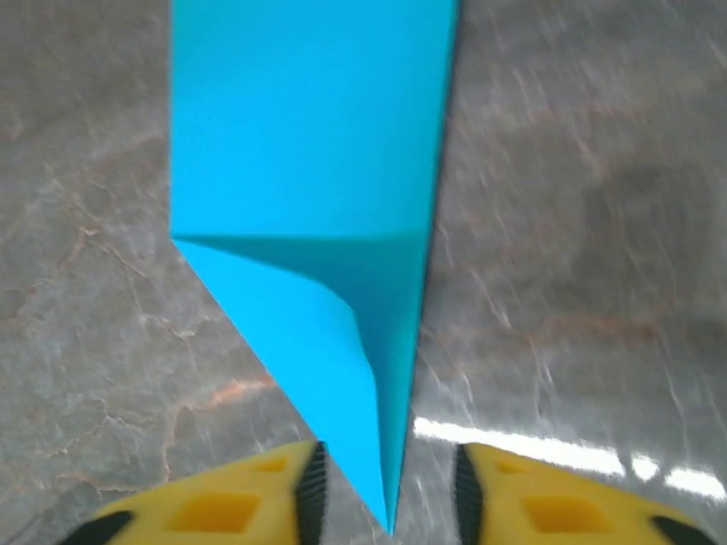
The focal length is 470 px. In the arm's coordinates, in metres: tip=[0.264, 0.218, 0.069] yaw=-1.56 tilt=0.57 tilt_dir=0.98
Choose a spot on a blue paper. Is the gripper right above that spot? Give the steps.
Blue paper: pixel (309, 101)
Where the gripper would land: (478, 380)
Offset right in the picture ≈ -0.053 m
Offset up in the picture ≈ 0.084 m
Picture right, in the arm's axes = (cos(yaw), sin(yaw)) = (cos(-1.56), sin(-1.56)) = (0.011, -1.000)
Picture up, in the arm's axes = (-sin(yaw), cos(yaw)) = (1.000, 0.011)
Move = offset right · picture right + offset up · picture up = -0.053 · (0.011, -1.000) + 0.084 · (1.000, 0.011) = (0.083, 0.054) m
New position = tip + move = (0.264, 0.218) + (0.083, 0.054) = (0.347, 0.272) m
Length of the move = √(0.083² + 0.054²) = 0.099 m
Lined up (within 0.02 m)? 0.099 ≥ 0.02, so no
